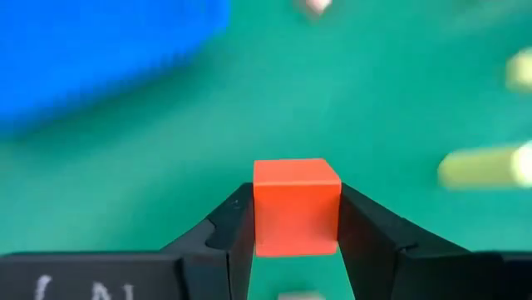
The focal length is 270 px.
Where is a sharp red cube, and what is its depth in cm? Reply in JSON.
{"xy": [296, 207], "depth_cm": 9.5}
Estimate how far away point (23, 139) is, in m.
0.153
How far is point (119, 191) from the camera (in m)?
0.166
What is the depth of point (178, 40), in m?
0.133
